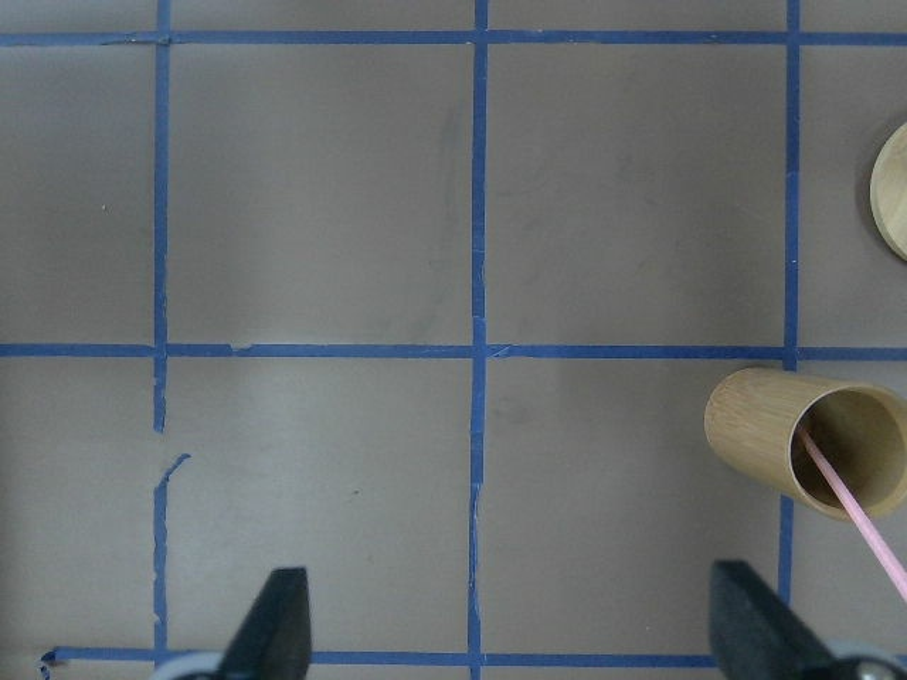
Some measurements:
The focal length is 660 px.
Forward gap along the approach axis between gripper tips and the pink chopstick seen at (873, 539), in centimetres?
19.2 cm

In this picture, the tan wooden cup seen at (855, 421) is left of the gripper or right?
Right

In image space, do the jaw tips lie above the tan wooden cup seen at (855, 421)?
No

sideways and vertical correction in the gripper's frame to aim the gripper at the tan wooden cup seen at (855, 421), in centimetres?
24.7 cm to the right, 2.5 cm down

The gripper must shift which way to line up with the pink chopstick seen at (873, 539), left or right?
Right

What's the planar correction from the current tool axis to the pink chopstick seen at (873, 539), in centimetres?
21.6 cm to the right, 7.3 cm down

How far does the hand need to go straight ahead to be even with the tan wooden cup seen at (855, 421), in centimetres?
26.8 cm

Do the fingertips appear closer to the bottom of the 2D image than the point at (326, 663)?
No

